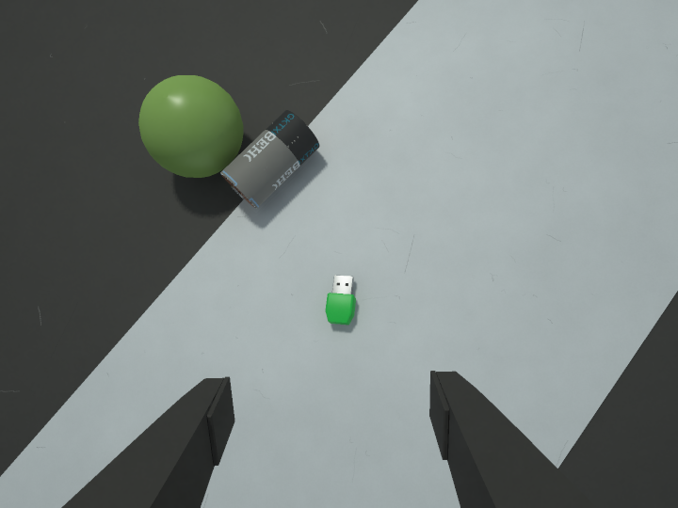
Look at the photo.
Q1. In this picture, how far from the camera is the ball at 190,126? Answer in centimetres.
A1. 27.0

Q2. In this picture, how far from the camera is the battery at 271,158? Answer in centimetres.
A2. 28.4

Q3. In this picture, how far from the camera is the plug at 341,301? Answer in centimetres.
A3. 26.5

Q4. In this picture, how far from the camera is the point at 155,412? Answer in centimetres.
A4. 27.5

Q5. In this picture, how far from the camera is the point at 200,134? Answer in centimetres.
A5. 27.3

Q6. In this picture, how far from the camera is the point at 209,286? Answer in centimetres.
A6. 29.6

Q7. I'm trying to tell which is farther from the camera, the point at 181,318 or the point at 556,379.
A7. point at 181,318

